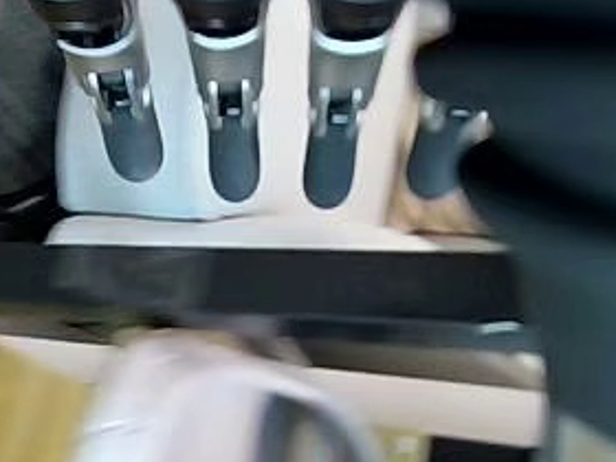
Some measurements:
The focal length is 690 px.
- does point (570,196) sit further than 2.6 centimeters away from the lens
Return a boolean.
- true
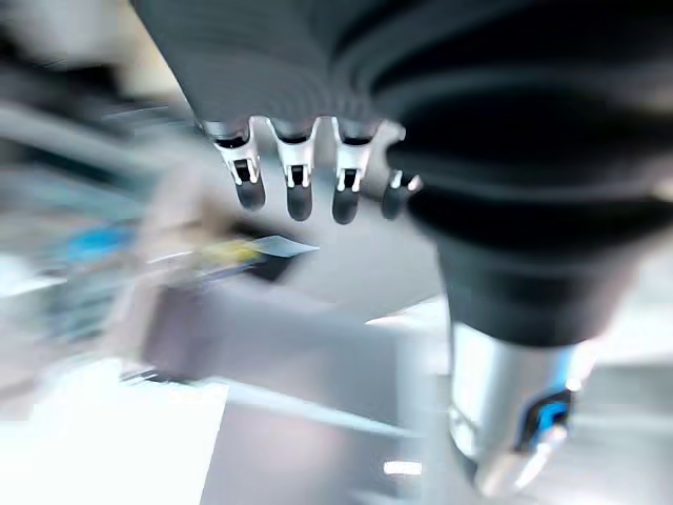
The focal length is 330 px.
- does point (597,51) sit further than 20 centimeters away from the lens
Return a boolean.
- false
